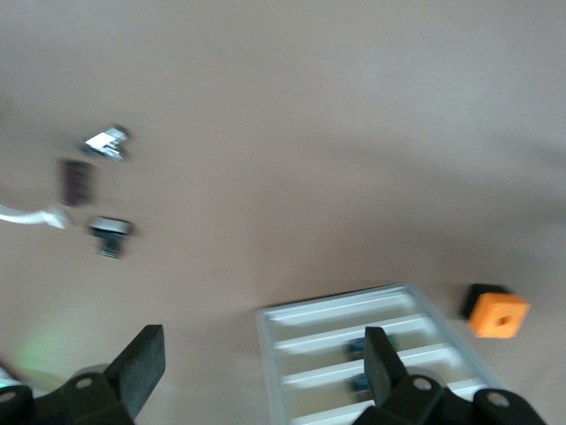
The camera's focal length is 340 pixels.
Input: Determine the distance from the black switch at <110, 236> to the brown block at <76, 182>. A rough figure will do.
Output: It's about 9 centimeters.
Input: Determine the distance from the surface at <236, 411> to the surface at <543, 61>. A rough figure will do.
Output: It's about 83 centimeters.
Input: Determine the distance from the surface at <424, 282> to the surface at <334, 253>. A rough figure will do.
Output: It's about 20 centimeters.
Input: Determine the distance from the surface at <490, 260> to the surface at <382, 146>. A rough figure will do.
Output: It's about 33 centimeters.
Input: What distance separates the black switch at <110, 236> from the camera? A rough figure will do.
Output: About 50 centimeters.
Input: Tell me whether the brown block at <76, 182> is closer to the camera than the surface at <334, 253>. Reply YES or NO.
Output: YES
